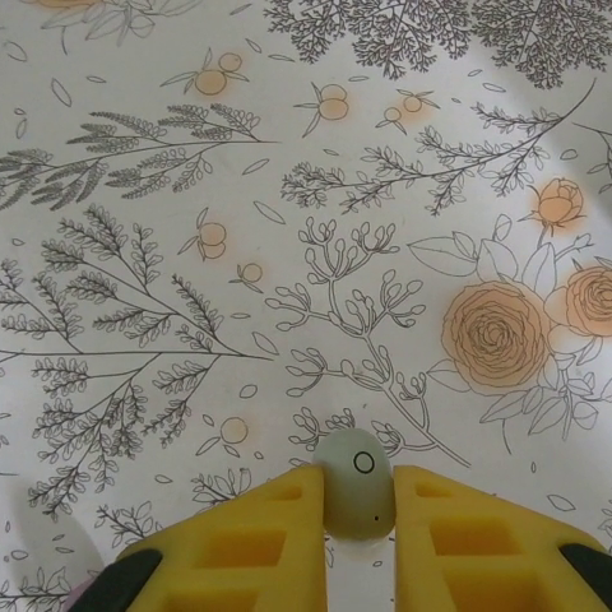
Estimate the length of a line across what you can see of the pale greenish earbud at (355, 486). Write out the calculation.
Physical size: about 2.0 cm
Edges: (345, 430), (365, 539)
Size in the image = sqrt((365 - 345)^2 + (539 - 430)^2) = 111 px
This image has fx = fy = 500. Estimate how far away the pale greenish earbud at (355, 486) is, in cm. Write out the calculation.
Distance = focal length * physical size / size in the image = 500 * 2.0 / 111 = 9.0 cm
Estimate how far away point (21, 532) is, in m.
0.16
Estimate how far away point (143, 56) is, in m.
0.19
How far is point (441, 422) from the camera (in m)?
0.17
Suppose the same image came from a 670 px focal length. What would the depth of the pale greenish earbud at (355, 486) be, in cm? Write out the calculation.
Distance = focal length * physical size / size in the image = 670 * 2.0 / 111 = 12.1 cm
